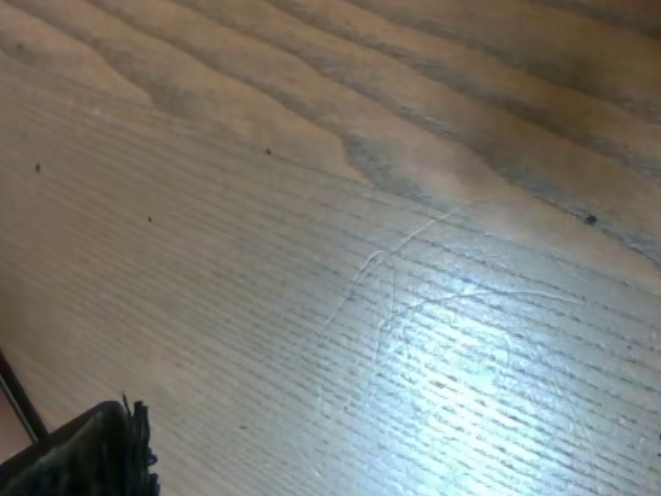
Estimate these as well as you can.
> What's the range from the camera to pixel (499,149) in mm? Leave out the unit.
146
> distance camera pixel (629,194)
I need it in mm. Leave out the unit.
132
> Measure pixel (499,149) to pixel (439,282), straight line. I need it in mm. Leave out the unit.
42
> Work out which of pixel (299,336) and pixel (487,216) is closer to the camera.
pixel (487,216)
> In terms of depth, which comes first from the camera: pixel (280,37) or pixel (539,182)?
pixel (539,182)
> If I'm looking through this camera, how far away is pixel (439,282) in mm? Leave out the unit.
163
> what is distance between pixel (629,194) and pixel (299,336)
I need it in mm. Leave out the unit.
113
